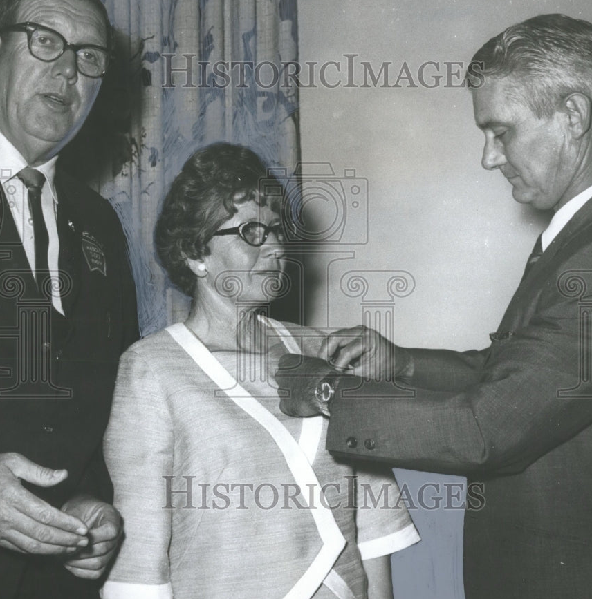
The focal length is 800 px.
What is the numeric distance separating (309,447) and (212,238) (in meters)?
0.66

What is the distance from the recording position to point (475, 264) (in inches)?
96.2

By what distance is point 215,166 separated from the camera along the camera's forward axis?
2398 millimetres

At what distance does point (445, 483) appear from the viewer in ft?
7.83

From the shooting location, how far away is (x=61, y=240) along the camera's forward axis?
7.87 feet

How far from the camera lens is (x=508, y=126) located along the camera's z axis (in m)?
2.41

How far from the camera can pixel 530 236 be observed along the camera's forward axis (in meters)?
2.43

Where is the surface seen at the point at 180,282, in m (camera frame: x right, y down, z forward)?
(-0.34, -0.05, 2.38)

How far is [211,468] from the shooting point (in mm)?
2222

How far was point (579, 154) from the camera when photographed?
2.37 metres

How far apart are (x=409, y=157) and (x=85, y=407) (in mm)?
1224

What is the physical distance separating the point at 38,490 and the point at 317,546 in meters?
0.81

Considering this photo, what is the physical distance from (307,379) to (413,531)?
0.56m

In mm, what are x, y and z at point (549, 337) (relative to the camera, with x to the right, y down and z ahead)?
(733, 110, 2307)

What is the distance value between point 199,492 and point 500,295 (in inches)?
41.7

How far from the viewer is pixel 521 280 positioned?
2.41 m

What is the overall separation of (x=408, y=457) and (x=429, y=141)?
0.97 metres

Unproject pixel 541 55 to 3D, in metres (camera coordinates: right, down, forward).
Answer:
(0.75, -0.74, 2.41)
